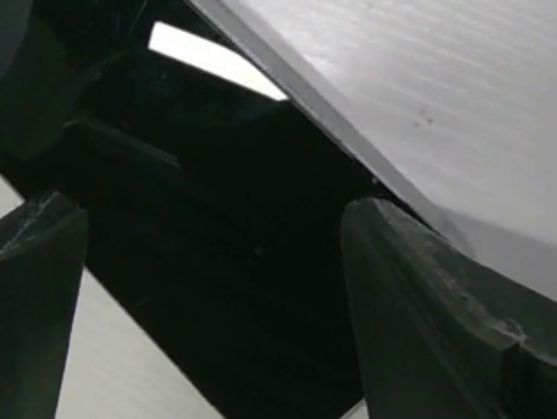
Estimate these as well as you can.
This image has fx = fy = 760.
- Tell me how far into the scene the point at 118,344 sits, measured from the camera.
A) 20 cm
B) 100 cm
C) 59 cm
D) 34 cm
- A) 20 cm
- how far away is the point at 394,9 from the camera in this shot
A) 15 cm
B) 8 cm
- A) 15 cm
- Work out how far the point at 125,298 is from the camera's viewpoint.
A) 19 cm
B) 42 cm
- A) 19 cm
